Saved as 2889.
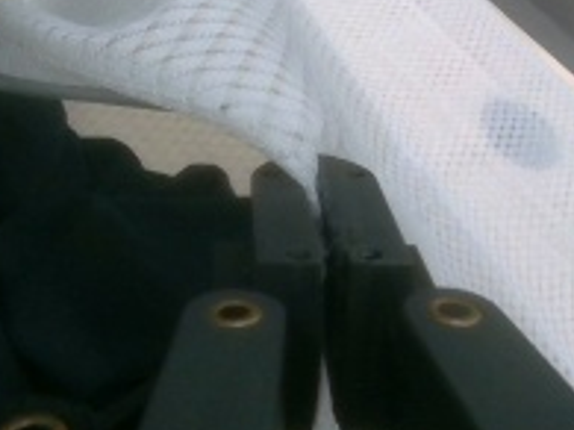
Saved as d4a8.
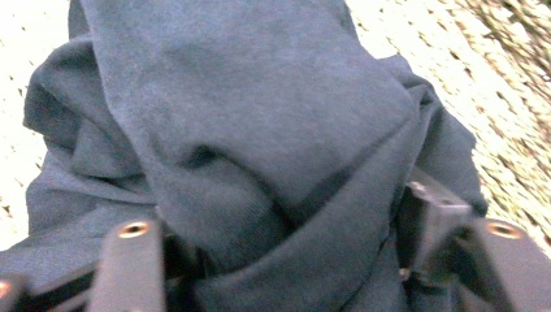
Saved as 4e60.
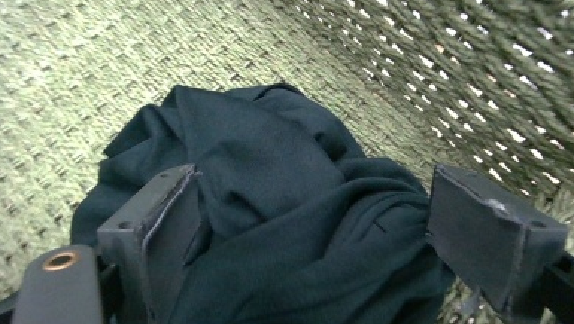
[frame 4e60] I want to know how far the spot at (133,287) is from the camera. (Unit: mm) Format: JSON {"value_mm": 67}
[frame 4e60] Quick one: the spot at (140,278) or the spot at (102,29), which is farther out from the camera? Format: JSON {"value": "spot at (102,29)"}
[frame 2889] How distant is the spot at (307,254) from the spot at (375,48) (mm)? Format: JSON {"value_mm": 301}
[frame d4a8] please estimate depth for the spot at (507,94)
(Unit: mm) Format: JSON {"value_mm": 139}
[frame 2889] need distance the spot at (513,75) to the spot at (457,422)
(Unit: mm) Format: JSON {"value_mm": 371}
